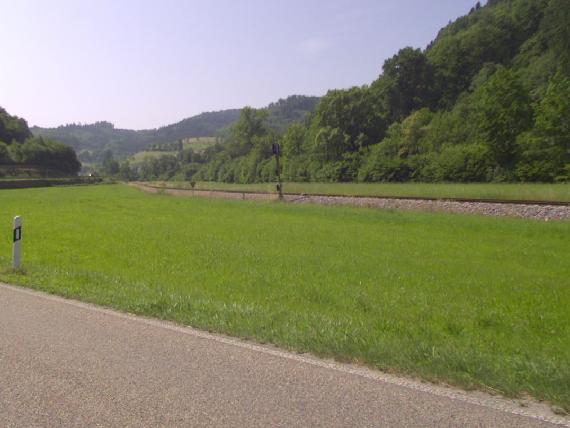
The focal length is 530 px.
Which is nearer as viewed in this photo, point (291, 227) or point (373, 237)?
point (373, 237)

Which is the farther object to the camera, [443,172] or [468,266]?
[443,172]

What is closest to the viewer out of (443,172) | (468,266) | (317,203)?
(468,266)

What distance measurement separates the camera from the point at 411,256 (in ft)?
44.4

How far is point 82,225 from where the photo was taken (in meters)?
25.0

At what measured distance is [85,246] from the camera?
54.9ft

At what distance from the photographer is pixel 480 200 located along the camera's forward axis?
3134 centimetres

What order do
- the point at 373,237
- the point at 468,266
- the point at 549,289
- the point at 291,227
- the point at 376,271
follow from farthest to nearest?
the point at 291,227 > the point at 373,237 > the point at 468,266 > the point at 376,271 > the point at 549,289

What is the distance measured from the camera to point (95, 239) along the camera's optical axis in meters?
18.3

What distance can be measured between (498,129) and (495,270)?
59786 millimetres

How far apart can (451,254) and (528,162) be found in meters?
55.8

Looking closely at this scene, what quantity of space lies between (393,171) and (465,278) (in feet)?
230

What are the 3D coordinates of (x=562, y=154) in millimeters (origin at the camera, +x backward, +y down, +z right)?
(-76203, -8013, 37219)

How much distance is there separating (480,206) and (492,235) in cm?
1202

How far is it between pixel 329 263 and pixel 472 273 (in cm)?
295

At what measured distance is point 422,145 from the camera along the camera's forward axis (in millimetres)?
82271

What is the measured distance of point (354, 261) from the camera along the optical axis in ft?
41.1

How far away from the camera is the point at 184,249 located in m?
15.3

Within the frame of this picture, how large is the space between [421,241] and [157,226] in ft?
36.4

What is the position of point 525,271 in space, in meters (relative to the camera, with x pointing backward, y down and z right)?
(-11.41, 1.10, 4.78)

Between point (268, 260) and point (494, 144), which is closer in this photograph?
point (268, 260)

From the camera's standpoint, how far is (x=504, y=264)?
12.2 metres

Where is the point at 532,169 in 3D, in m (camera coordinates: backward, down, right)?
(-63.24, -4.96, 27.64)
